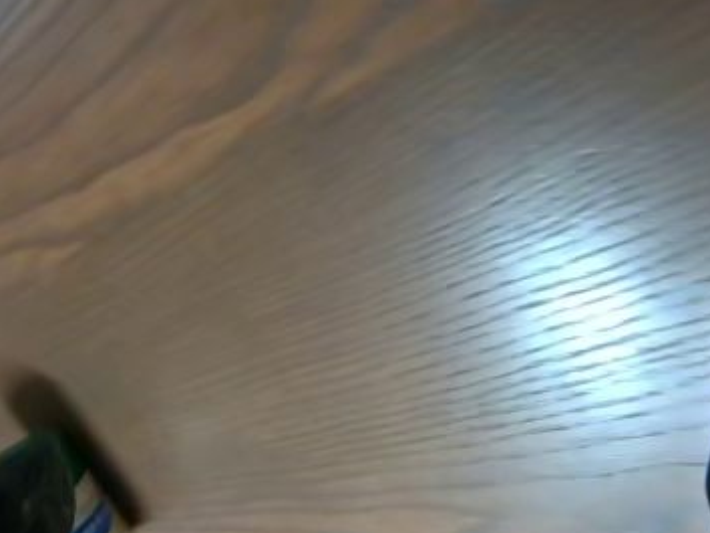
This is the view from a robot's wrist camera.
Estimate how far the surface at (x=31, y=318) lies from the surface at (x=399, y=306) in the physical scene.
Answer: 21.2 centimetres.
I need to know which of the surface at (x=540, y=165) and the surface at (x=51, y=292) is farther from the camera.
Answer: The surface at (x=51, y=292).
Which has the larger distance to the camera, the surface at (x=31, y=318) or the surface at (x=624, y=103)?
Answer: The surface at (x=31, y=318).
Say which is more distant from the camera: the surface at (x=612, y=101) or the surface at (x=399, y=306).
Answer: The surface at (x=399, y=306).
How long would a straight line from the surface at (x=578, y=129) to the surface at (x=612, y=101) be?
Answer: 1.2 centimetres.
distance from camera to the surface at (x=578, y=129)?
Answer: 18.1 centimetres.
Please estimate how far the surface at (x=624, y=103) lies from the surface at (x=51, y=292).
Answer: 27.4 centimetres.
